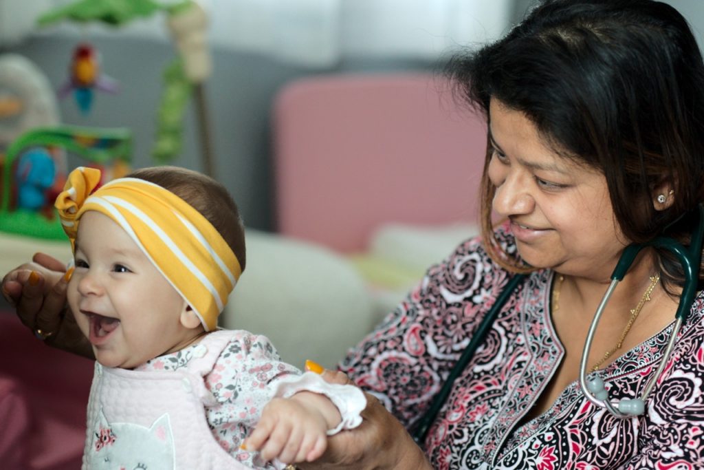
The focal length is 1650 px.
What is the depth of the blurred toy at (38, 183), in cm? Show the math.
Edge pixels: (36, 147), (36, 211)
Actual span ≈ 7.3 cm
Span in pixels = 211 - 147 = 64 px
Depth = focal length * actual span / span in pixels = 1650 * 7.3 / 64 = 188.2 cm
